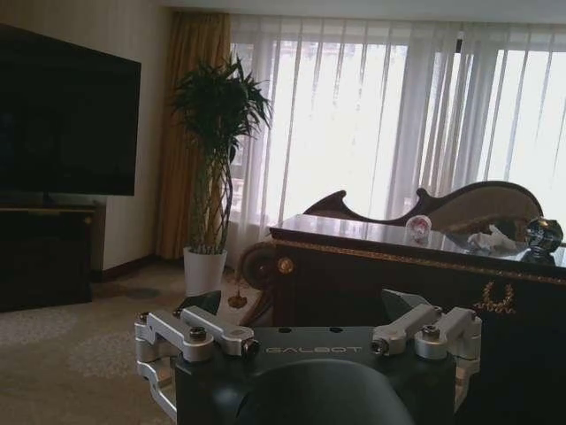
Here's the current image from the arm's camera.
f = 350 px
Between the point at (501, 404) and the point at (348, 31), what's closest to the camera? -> The point at (501, 404)
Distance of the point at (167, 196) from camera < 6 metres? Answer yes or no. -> Yes
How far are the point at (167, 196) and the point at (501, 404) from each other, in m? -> 2.83 metres
